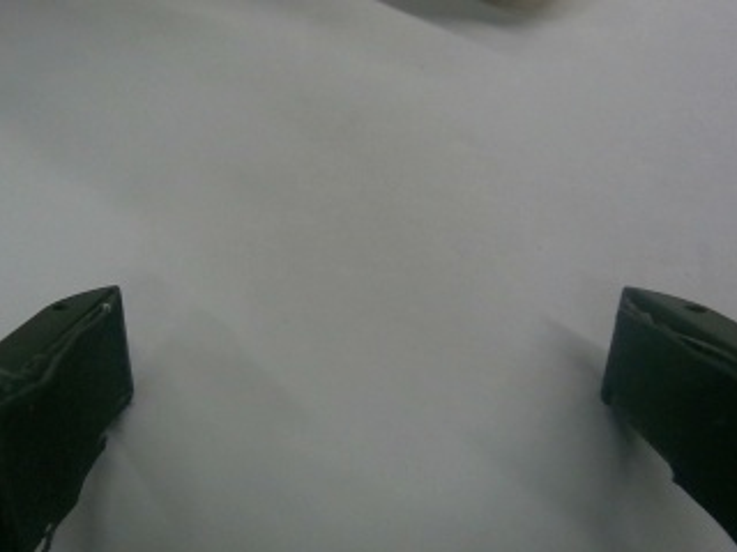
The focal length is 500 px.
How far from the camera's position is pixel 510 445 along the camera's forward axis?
103 mm

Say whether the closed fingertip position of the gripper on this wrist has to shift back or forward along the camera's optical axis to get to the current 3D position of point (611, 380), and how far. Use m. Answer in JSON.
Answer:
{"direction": "back", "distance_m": 0.022}

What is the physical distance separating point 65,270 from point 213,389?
0.05m

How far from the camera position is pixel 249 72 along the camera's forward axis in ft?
0.46

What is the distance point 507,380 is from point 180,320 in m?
0.07

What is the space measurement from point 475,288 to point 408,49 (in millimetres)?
76

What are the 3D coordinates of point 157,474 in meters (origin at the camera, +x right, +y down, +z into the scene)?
(-0.041, 0.039, 0.093)

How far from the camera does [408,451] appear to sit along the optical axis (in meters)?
0.10

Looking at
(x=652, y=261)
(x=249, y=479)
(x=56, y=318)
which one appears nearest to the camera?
(x=56, y=318)

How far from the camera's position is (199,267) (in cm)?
11.4

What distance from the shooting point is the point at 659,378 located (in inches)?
3.10

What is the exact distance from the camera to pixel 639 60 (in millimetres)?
151

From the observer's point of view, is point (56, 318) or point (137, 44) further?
point (137, 44)

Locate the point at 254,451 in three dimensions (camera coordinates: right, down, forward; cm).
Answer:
(-2.3, 3.5, 9.8)

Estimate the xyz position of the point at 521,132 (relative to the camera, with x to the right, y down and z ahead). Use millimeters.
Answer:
(40, -38, 137)

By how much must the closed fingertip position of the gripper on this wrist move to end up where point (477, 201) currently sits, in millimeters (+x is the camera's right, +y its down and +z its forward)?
(29, -27, 14)

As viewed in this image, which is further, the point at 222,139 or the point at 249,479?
the point at 222,139

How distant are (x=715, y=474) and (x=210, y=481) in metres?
0.08

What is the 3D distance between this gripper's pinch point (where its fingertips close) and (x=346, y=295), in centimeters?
0.5

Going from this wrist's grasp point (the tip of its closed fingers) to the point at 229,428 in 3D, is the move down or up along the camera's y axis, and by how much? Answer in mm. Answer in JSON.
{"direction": "down", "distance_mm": 23}

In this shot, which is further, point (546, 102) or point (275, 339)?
point (546, 102)

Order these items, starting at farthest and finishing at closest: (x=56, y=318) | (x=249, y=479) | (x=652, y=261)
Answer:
(x=652, y=261) → (x=249, y=479) → (x=56, y=318)

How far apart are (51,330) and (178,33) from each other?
111 mm

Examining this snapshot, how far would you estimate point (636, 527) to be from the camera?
0.09 meters

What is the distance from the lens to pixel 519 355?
0.11 metres

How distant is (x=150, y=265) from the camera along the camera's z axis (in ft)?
0.37

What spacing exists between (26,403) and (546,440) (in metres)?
0.09
